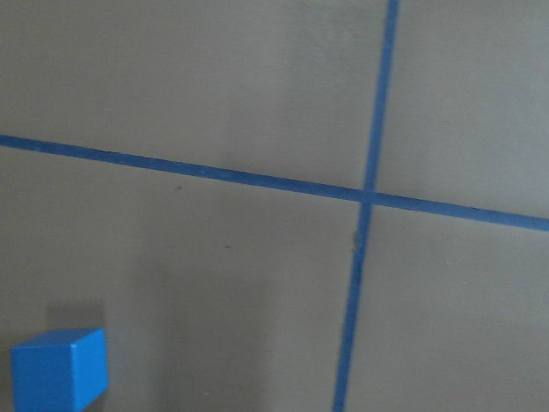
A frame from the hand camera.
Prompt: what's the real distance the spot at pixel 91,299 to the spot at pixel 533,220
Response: Roughly 0.374 m in a straight line.

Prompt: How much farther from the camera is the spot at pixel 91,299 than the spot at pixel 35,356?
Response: 0.048 m more distance.

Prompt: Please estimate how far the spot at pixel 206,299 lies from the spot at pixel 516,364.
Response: Close to 0.257 m.

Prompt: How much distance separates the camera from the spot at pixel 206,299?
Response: Around 0.341 m.

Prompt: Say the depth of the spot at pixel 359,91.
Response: Somewhere near 0.343 m.

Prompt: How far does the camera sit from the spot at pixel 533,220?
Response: About 0.331 m.

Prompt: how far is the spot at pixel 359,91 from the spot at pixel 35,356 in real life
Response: approx 0.325 m

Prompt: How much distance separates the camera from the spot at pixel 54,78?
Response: Around 0.357 m.

